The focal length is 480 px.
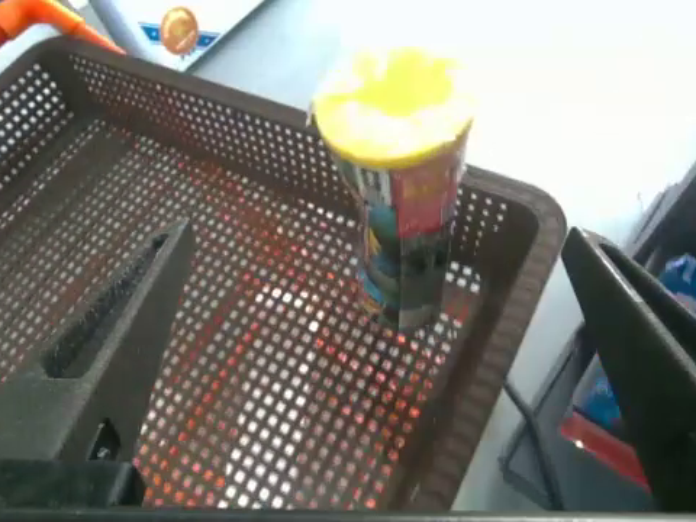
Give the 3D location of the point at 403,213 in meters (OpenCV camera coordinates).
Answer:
(0.025, -0.021, 0.212)

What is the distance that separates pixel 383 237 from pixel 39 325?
33.7 cm

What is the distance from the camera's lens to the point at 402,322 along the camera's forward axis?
0.341 metres

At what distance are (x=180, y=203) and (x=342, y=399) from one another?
0.243 m

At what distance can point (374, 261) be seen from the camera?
0.270 metres

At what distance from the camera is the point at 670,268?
0.565 m

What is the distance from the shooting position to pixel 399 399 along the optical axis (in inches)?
13.77

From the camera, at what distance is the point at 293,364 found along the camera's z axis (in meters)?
0.372

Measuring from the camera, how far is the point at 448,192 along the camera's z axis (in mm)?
211

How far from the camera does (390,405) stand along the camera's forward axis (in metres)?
0.349

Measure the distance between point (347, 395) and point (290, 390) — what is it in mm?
44

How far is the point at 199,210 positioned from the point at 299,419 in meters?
0.217

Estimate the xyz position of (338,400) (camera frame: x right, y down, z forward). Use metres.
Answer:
(-0.007, 0.106, 0.357)

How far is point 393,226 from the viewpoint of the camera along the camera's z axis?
0.735 feet

